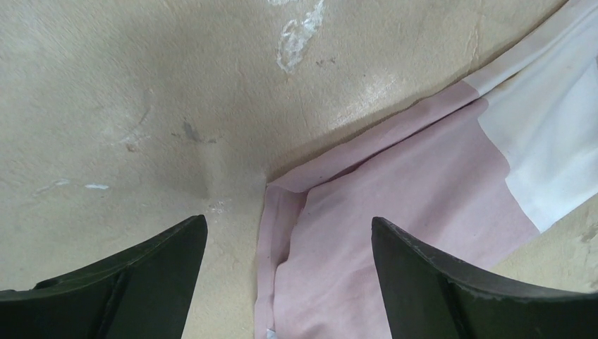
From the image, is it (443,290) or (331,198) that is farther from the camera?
(331,198)

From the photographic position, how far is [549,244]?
0.815 feet

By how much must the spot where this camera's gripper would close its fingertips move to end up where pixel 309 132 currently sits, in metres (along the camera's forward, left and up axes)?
(0.009, -0.011, 0.044)

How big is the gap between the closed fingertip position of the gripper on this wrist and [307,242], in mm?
47

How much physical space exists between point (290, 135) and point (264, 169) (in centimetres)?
2.3

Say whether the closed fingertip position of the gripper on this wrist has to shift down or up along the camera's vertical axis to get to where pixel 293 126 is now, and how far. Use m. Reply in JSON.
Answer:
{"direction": "up", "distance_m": 0.047}

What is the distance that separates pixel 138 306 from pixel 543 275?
32.2 cm

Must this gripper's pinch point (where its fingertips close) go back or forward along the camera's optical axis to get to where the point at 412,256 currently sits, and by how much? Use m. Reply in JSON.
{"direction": "back", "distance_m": 0.056}

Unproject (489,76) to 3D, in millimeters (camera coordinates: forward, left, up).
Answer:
(163, -101, 51)

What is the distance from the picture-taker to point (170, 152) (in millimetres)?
146

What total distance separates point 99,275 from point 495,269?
276mm

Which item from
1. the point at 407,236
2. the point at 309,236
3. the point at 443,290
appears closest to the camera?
the point at 443,290

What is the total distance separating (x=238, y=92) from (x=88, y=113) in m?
0.065

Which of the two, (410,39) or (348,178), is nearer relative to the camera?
(410,39)

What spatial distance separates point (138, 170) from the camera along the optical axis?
0.147 m

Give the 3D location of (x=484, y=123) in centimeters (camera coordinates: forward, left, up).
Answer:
(17.7, -10.6, 2.7)

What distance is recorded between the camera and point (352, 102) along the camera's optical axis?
0.154 m

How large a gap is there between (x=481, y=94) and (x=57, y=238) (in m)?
0.237

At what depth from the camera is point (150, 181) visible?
150mm

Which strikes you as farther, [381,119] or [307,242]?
[307,242]

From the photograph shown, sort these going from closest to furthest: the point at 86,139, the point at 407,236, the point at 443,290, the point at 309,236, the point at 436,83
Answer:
the point at 443,290
the point at 407,236
the point at 86,139
the point at 436,83
the point at 309,236

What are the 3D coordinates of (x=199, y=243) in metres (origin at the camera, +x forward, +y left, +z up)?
(0.136, 0.046, -0.032)

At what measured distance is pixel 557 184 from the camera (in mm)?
215

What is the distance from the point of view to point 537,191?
0.213 meters

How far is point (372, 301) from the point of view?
0.231 metres

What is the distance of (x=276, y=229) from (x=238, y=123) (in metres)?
0.068

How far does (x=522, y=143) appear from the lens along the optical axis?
190 millimetres
